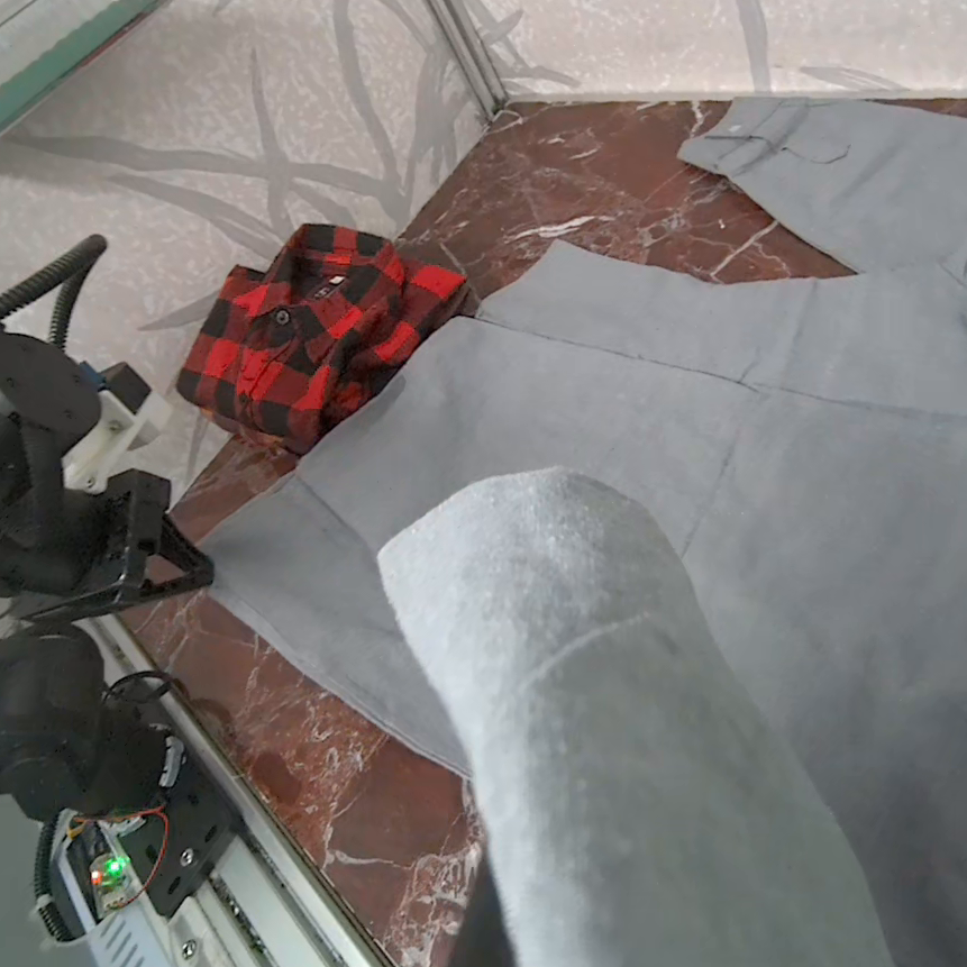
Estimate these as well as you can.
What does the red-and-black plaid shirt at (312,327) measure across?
0.221 m
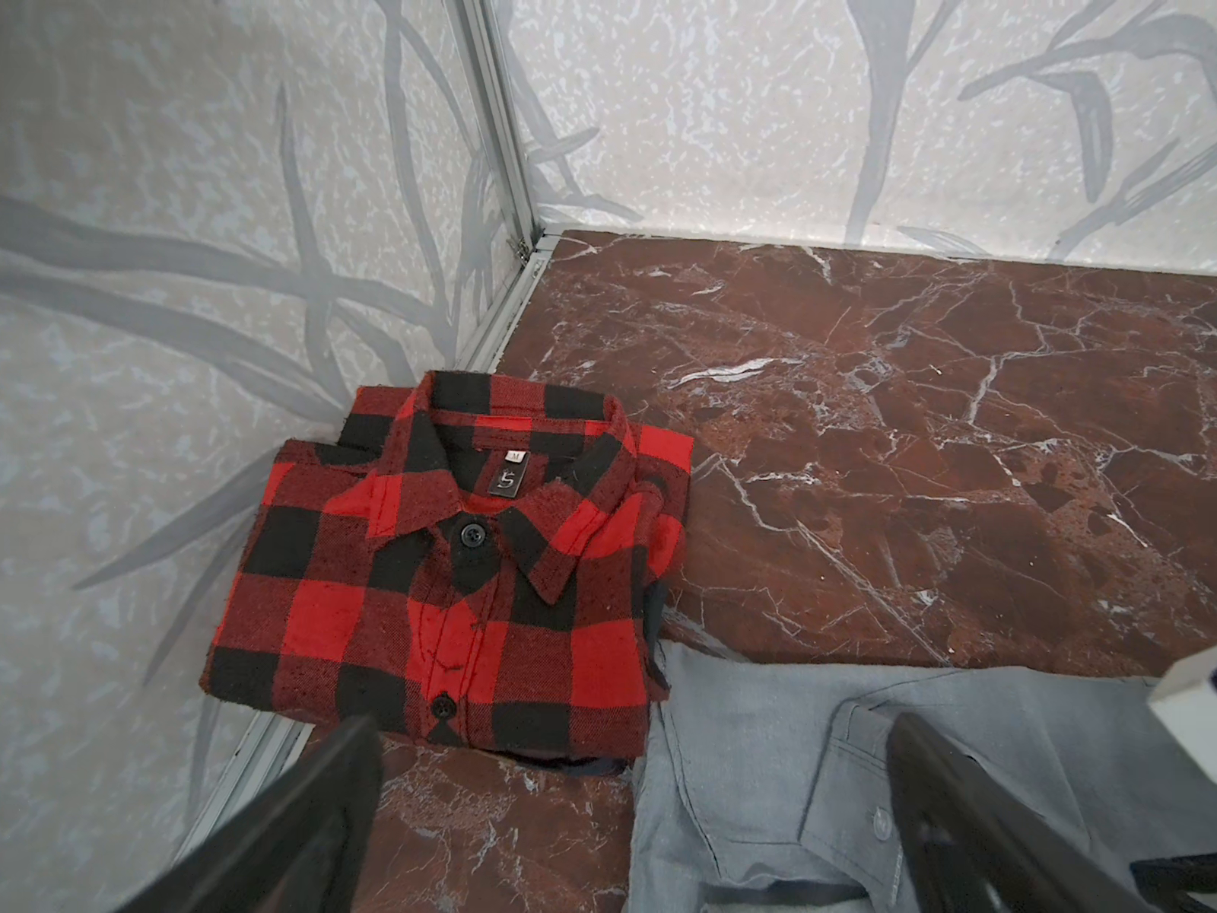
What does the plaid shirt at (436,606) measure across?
0.231 m
